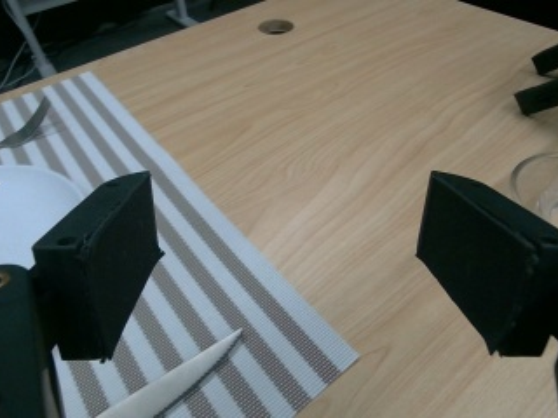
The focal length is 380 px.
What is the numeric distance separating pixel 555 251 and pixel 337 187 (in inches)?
9.72

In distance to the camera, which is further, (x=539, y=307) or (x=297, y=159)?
(x=297, y=159)

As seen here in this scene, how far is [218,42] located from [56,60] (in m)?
1.732

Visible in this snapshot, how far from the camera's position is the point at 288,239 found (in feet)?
0.926

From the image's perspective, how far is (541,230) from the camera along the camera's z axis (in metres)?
0.076

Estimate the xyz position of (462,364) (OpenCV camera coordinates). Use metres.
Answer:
(0.106, 0.090, 0.221)

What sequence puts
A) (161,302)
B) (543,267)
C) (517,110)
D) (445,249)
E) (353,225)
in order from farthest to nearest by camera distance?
1. (517,110)
2. (353,225)
3. (161,302)
4. (445,249)
5. (543,267)

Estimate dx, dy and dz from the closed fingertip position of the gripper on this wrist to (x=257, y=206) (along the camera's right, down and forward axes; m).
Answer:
(-0.019, 0.002, 0.197)

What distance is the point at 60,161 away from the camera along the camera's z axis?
0.348 metres

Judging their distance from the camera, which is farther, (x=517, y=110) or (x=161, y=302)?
(x=517, y=110)

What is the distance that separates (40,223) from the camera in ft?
0.959

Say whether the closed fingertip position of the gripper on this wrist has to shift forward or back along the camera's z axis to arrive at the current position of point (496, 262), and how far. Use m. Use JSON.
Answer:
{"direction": "back", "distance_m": 0.027}

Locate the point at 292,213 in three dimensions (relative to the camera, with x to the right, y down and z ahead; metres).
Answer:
(0.010, 0.003, 0.298)

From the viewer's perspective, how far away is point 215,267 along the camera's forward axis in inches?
10.51

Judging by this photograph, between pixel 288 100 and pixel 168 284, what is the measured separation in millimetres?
238

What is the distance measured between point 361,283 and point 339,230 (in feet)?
0.150

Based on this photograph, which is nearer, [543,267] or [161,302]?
[543,267]

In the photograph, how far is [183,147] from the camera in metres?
0.356

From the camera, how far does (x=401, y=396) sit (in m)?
0.211

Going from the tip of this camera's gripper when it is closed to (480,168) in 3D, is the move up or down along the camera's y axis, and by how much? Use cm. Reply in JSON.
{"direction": "up", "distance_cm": 3.1}

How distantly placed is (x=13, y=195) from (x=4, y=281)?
29.9cm

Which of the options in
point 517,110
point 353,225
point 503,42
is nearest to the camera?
point 353,225

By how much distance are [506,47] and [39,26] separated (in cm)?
211.4

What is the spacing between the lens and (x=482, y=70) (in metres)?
0.433

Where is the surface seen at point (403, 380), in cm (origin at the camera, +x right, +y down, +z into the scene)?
(7.1, 9.8, 21.6)

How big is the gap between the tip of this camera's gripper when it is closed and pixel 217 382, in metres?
0.154

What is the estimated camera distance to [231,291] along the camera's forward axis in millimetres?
254
